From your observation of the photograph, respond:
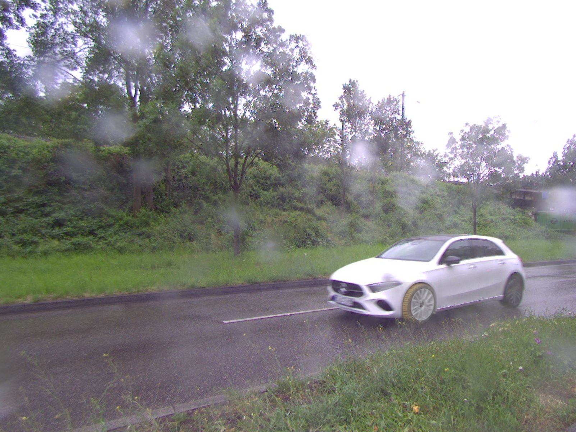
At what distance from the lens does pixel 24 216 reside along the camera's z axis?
14872 millimetres

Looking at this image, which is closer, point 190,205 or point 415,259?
point 415,259

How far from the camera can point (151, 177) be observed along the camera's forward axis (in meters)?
17.0

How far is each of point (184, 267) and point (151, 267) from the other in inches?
38.5

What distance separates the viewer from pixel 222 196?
2035cm

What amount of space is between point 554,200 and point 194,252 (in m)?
31.1

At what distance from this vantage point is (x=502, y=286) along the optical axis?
6680mm

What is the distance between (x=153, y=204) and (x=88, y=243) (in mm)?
4697

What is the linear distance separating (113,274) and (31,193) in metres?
10.7

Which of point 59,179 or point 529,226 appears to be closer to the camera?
point 59,179

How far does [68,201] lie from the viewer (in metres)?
16.7

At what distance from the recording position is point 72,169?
1916cm

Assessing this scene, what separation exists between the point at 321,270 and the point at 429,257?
16.2 ft

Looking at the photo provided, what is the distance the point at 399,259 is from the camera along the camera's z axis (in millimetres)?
6743

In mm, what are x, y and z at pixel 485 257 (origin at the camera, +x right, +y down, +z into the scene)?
(3809, 776, 6577)

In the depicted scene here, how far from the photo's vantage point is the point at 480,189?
20.2m

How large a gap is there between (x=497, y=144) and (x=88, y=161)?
22.4 m

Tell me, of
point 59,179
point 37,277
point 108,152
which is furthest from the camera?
point 108,152

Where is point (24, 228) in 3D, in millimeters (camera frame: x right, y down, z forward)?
(-9997, 462, 14254)

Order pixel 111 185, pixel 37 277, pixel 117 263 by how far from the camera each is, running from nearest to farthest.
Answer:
1. pixel 37 277
2. pixel 117 263
3. pixel 111 185

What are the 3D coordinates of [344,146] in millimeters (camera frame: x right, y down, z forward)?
(3790, -4440, 23354)

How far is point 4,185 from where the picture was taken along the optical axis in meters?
17.0

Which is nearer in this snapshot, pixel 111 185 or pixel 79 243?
pixel 79 243
